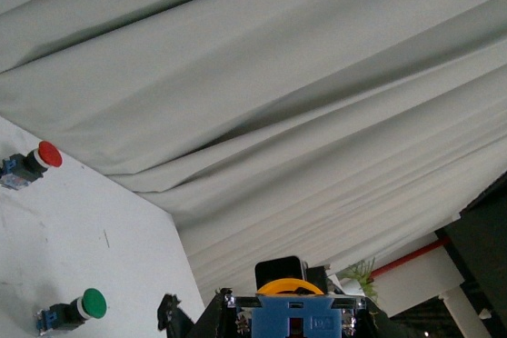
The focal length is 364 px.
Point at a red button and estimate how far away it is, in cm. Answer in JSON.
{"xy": [29, 164], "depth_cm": 47.3}
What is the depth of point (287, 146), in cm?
85.6
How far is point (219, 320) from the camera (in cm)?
8.3
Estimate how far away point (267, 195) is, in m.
1.08
